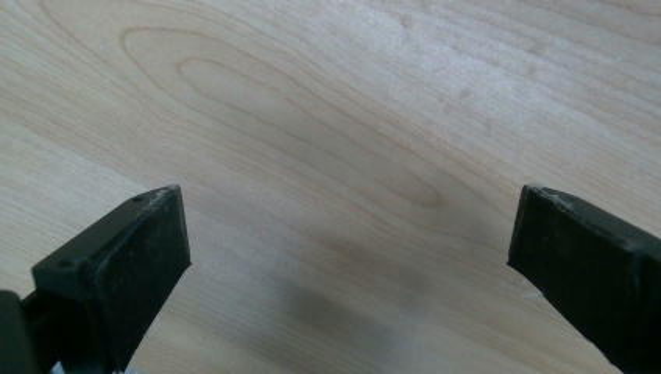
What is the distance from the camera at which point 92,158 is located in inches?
5.01

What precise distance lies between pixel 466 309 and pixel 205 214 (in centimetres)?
10.7

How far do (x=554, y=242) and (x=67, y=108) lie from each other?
161 mm

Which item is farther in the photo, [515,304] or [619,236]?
[515,304]

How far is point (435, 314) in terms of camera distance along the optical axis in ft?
0.43

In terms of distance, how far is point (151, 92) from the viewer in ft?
0.40

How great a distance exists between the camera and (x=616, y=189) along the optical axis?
0.12 m

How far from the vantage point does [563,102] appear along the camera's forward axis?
4.41 inches

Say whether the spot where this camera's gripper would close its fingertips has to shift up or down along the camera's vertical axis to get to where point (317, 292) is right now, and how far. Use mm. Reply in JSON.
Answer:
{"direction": "down", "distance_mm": 35}

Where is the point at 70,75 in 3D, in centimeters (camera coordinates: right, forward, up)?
(-9.3, 12.1, 4.0)

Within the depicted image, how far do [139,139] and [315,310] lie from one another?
0.307 feet

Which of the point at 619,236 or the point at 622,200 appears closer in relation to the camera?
the point at 619,236

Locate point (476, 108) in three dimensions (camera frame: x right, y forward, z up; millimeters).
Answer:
(49, 114, 26)

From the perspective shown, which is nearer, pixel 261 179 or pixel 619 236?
pixel 619 236

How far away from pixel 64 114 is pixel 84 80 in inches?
0.62

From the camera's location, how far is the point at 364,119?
0.385 feet

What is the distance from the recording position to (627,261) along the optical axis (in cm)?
6.2

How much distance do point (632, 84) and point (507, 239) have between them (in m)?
0.06

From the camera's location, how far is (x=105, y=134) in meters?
0.12

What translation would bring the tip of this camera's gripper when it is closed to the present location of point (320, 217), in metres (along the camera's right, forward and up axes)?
(-0.012, 0.014, -0.005)

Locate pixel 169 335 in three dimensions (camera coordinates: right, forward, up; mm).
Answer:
(-68, 142, -63)

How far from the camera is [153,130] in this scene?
12.3 centimetres

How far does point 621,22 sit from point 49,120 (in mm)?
198

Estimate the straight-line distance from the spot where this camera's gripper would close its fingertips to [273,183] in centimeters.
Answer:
3.3

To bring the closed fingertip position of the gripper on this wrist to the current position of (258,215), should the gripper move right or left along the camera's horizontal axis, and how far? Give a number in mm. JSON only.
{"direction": "left", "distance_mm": 36}
